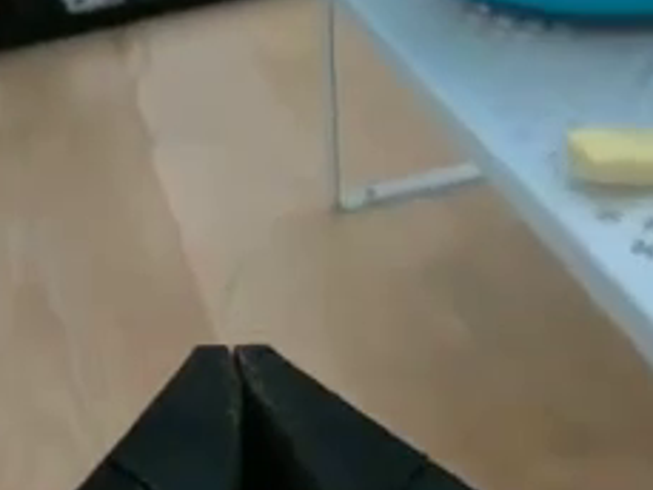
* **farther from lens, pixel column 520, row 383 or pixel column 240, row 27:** pixel column 240, row 27
